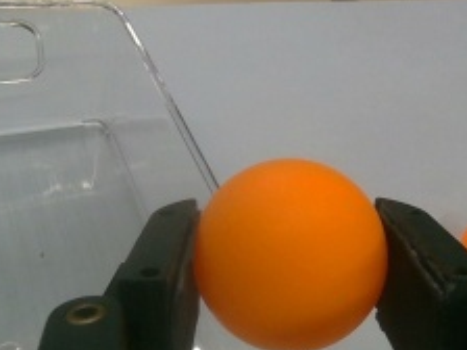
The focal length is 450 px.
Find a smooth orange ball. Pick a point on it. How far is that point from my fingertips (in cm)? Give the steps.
Where the fingertips would meet: at (280, 238), depth ≈ 11.4 cm
Smooth orange ball: at (305, 203), depth ≈ 7.8 cm
Forward = object depth - fingertip depth = 7.8 - 11.4 = -3.6 cm
Right of the fingertips ≈ 0.1 cm
Down from the fingertips ≈ -0.8 cm
Distance = √(forward² + right² + down²) = √((-3.6)² + 0.1² + (-0.8)²) = 3.7 cm
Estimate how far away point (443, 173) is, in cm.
32.7
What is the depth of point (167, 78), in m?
0.306
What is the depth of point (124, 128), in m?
0.269
